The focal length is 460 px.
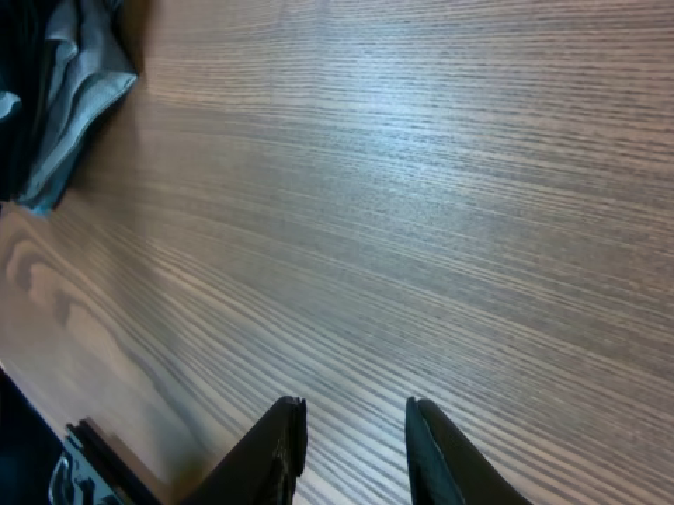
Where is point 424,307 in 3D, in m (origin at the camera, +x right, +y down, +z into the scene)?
(0.047, 0.029, 0.240)

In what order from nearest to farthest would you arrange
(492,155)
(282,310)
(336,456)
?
(492,155)
(336,456)
(282,310)

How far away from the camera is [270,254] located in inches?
12.38

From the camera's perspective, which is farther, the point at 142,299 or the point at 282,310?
the point at 142,299

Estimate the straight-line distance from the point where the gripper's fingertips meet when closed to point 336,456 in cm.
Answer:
20.8

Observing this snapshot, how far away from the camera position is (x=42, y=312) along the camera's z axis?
587 millimetres

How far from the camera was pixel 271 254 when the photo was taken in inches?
12.34

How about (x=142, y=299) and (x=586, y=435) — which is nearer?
(x=586, y=435)

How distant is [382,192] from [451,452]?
0.655 ft

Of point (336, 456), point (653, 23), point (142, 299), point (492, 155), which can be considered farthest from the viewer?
point (142, 299)

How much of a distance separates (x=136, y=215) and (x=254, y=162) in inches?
6.65

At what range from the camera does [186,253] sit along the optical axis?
379 millimetres

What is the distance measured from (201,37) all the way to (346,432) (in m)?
0.312

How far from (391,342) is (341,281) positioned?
48 millimetres

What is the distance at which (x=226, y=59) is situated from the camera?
34.1cm

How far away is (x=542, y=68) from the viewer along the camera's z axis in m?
0.199

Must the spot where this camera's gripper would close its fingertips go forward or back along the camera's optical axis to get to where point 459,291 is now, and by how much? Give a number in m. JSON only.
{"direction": "forward", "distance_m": 0.132}

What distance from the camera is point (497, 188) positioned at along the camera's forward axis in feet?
0.700

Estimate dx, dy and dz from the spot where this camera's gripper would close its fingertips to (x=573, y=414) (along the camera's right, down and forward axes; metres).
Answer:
(0.100, 0.036, 0.099)

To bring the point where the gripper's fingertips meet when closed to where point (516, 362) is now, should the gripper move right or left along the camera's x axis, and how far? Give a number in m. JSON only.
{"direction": "right", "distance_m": 0.080}

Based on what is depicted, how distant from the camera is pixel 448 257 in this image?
0.755 ft

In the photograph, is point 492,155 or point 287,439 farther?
point 492,155

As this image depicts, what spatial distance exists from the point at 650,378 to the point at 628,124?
10.3cm

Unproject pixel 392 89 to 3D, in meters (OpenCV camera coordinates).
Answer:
(0.031, -0.090, 0.249)

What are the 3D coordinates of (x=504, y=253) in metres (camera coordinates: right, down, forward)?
(0.079, 0.000, 0.212)

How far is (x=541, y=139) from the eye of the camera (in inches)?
7.88

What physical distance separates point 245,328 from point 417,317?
0.144 m
